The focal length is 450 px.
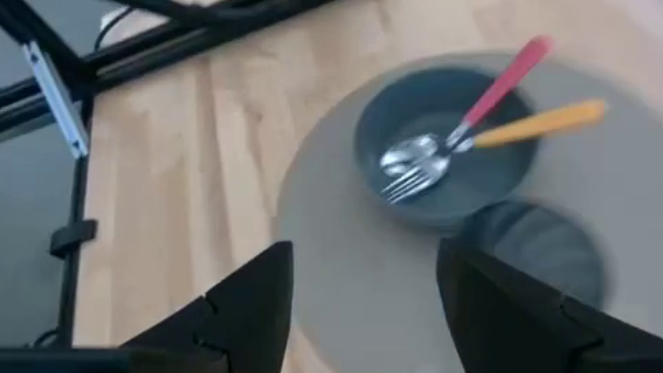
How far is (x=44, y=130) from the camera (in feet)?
2.126

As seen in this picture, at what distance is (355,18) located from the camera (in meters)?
0.581

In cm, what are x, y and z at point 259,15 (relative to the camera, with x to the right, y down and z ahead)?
(-10.0, -23.6, 60.4)

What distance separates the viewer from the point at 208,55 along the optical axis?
0.622 metres

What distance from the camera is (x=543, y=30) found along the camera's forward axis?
1.614 ft

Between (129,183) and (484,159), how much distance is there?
41.2cm

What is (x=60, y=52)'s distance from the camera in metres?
0.585

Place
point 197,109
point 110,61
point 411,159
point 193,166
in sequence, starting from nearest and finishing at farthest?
point 411,159 → point 193,166 → point 197,109 → point 110,61

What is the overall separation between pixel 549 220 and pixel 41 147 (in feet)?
2.212

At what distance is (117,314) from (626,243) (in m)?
0.480

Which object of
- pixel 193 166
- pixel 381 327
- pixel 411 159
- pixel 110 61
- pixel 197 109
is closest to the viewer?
pixel 381 327

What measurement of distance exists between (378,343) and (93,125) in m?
0.495

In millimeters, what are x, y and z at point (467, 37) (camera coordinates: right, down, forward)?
(158, -173, 514)

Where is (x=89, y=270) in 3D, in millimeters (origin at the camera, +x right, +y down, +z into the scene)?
(-272, 95, 489)

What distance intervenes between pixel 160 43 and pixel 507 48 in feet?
1.562

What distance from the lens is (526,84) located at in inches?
18.21

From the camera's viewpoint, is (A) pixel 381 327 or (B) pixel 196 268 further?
(B) pixel 196 268

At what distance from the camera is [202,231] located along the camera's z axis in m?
0.476

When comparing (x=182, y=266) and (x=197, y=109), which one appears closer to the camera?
(x=182, y=266)

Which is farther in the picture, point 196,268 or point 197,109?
point 197,109

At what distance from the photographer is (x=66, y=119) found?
0.582 m

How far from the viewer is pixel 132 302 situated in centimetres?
45.5

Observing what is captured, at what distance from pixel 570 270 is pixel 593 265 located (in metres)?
0.013
